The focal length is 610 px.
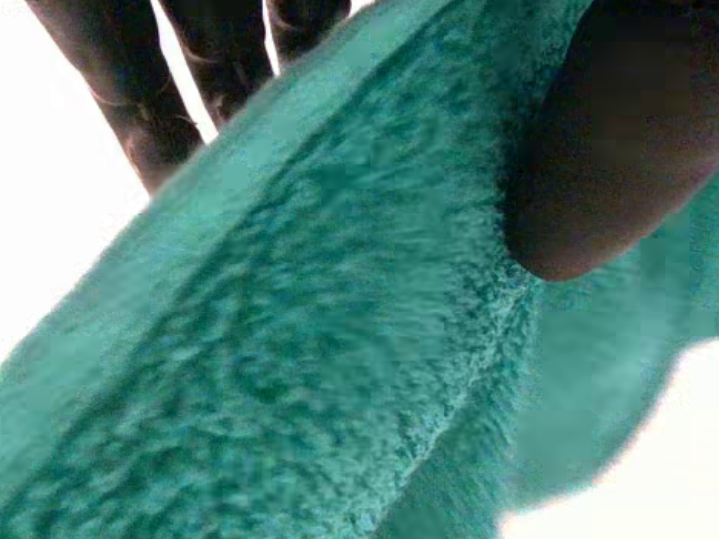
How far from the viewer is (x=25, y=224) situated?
0.60 m

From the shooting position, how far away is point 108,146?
2.143 ft

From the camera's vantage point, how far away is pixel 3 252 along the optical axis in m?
0.58

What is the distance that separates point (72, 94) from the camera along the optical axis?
2.178ft

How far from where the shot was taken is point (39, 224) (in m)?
0.60

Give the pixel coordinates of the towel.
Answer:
[304,381]

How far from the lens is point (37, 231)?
599 mm

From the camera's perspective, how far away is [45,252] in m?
0.59

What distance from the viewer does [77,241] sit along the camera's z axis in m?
0.61
